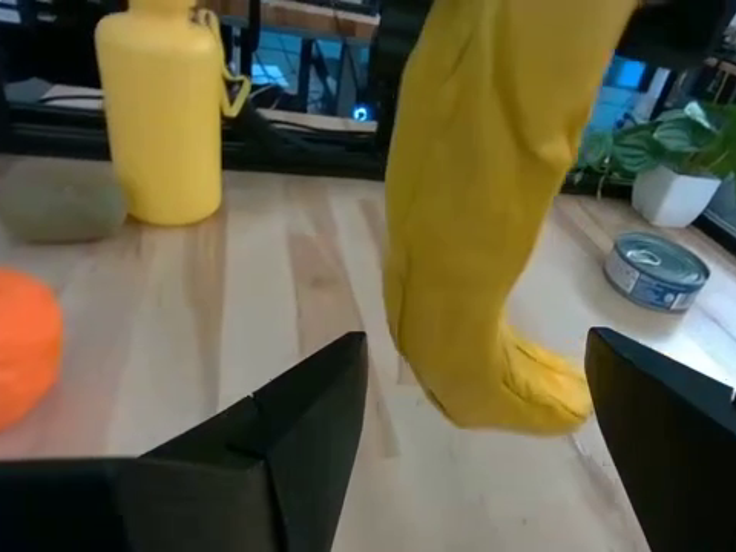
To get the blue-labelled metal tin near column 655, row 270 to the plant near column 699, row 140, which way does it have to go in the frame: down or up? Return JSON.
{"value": "up"}

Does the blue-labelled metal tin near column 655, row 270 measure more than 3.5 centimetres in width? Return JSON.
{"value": true}

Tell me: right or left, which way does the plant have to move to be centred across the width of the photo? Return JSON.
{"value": "left"}

